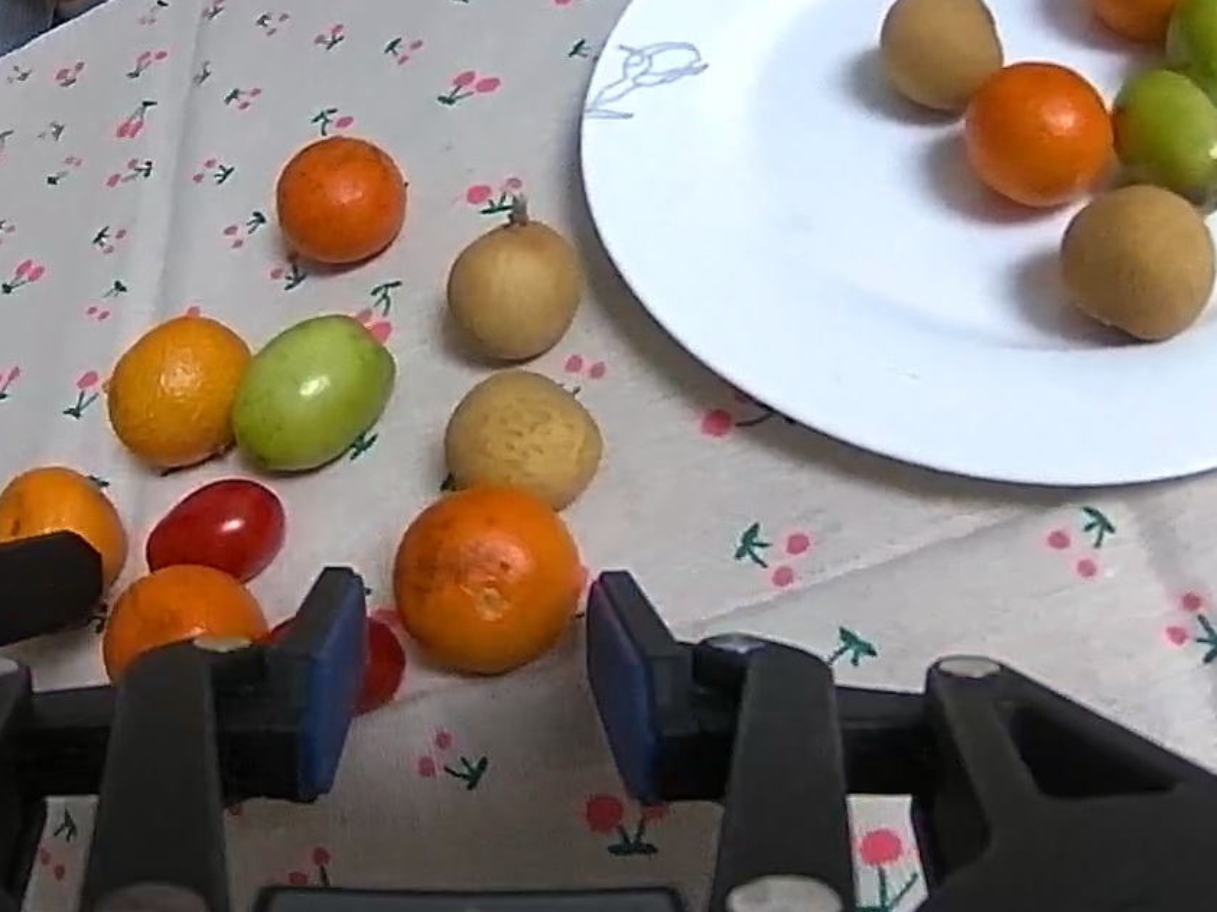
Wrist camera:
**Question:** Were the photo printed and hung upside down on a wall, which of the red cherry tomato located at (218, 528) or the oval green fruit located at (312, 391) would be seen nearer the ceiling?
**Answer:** the red cherry tomato

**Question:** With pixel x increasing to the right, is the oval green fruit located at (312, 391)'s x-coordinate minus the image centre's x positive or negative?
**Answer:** negative

